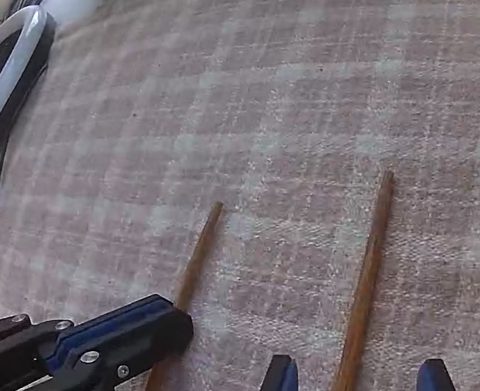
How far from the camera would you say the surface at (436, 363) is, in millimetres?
99
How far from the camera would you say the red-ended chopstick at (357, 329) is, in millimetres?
140
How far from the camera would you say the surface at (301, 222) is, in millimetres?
168
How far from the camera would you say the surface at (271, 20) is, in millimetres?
228
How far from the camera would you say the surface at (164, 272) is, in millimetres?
196
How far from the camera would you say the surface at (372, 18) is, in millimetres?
194
